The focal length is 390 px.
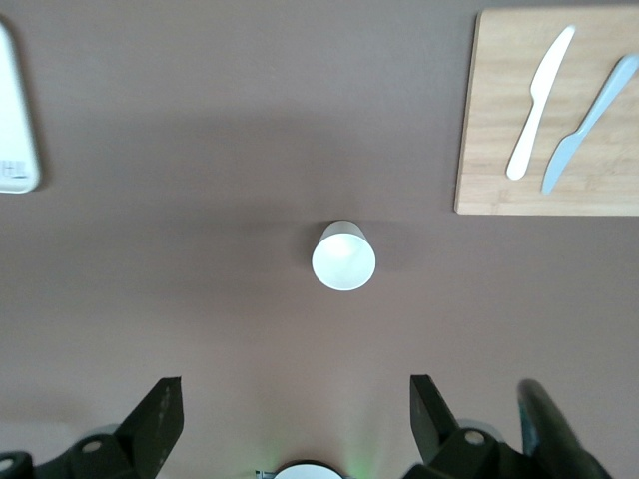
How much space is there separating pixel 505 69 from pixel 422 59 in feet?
0.318

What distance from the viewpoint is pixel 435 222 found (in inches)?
20.90

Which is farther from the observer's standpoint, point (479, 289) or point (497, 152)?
point (479, 289)

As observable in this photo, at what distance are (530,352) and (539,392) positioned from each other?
0.554 m

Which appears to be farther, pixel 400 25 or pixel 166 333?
pixel 166 333

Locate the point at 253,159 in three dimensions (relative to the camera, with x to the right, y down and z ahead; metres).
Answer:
(-0.090, -0.108, 0.509)

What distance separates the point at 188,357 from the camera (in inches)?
24.82

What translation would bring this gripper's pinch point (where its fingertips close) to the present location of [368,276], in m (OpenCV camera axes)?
(0.069, -0.015, 0.315)

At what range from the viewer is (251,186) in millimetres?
522

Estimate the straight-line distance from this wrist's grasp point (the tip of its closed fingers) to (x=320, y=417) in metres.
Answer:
0.559

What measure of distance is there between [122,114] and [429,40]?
1.288 feet

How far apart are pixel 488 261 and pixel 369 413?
32.7 centimetres

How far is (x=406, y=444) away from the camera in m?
0.682

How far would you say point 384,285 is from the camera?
22.42 inches

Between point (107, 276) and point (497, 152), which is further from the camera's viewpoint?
point (107, 276)

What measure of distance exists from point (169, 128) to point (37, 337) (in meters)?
0.426

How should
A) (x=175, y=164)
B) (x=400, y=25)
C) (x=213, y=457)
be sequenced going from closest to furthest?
(x=400, y=25) < (x=175, y=164) < (x=213, y=457)

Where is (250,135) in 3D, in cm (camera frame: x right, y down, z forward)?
(-9.2, -13.7, 49.8)

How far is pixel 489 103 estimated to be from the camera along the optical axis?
0.463 metres

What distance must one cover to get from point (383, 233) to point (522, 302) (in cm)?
23.8

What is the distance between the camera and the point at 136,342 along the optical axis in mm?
623

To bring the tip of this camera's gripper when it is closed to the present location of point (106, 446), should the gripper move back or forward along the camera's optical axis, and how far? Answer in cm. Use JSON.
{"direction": "back", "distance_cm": 6.1}

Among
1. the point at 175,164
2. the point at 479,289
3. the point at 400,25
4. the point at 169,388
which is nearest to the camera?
the point at 169,388

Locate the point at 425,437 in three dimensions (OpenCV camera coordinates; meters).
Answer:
(0.034, 0.064, 0.126)

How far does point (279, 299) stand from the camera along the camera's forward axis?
23.00 inches

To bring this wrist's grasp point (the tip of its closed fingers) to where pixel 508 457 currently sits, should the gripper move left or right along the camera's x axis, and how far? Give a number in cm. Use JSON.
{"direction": "right", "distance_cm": 6.0}

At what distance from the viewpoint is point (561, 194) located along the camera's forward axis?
19.68 inches
